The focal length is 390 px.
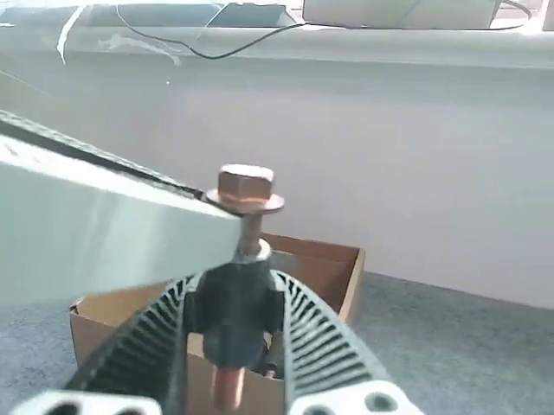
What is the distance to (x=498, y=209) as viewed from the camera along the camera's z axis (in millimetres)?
399

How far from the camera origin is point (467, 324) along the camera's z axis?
382 millimetres

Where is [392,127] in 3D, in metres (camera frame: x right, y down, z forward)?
(0.126, -0.076, 0.413)

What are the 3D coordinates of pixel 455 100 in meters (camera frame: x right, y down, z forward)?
(0.178, -0.097, 0.383)

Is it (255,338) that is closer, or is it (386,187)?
(255,338)

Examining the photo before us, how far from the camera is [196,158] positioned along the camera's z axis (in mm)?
512

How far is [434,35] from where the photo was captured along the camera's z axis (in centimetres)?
34.0

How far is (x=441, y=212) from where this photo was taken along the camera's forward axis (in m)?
0.42

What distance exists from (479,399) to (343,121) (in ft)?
0.92

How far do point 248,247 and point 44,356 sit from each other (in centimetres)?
29.9

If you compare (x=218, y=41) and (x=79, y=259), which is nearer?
(x=79, y=259)

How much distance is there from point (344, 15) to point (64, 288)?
353 millimetres

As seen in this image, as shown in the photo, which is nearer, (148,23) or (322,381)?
(322,381)

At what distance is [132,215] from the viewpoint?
73 millimetres

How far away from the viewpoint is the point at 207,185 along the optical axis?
1.703ft

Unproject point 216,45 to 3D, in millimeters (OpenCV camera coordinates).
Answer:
(-56, -160, 408)

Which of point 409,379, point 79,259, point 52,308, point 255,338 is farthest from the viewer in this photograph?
point 52,308

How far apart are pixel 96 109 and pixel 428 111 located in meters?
0.42

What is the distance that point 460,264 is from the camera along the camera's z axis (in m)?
0.43

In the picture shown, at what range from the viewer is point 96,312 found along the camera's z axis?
0.29 meters

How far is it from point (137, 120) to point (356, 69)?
0.29 m

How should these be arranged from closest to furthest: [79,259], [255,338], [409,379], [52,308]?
1. [79,259]
2. [255,338]
3. [409,379]
4. [52,308]

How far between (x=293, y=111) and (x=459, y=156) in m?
0.18
